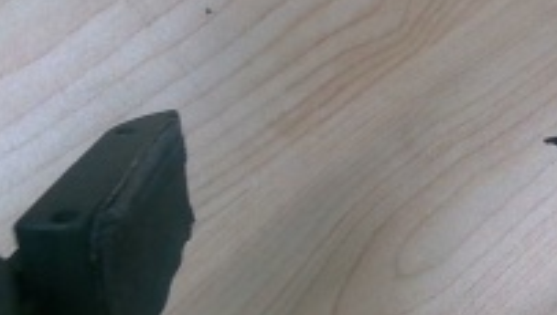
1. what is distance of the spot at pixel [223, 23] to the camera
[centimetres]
17.7 cm.
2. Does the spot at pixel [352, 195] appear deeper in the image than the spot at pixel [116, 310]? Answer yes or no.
Yes.
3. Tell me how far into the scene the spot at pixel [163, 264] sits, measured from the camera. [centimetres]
9.5 cm.
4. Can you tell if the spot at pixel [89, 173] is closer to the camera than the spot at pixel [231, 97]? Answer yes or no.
Yes.
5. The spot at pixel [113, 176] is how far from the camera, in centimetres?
8.9 cm.
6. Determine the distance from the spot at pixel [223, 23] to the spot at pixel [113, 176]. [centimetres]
9.7 cm.
